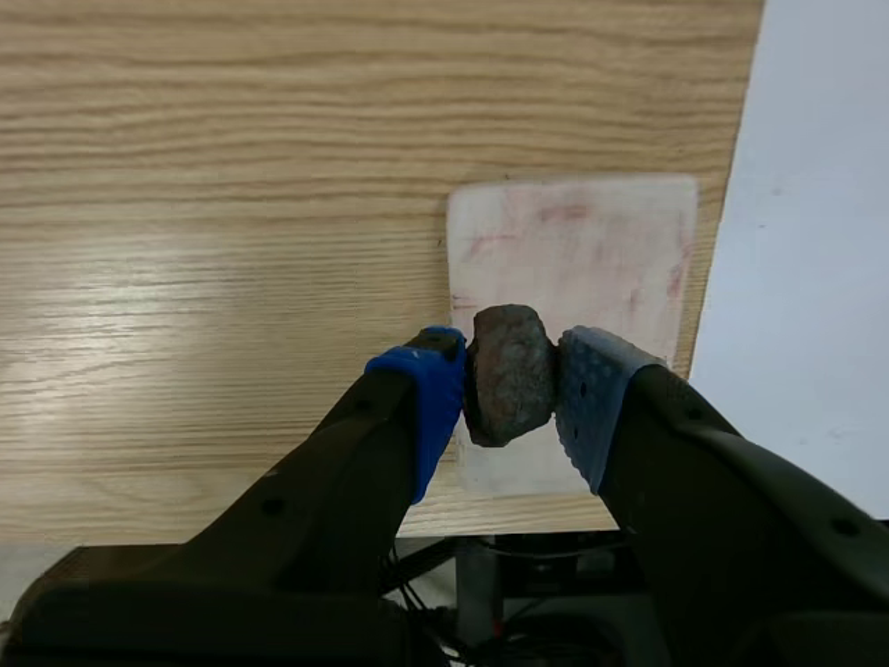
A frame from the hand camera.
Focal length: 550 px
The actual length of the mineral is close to 33 mm.
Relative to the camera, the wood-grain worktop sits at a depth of 139 mm.
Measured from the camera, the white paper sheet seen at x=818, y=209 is 147 mm away.
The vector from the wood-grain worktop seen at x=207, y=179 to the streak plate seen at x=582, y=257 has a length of 98 mm.
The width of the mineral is 21 mm.
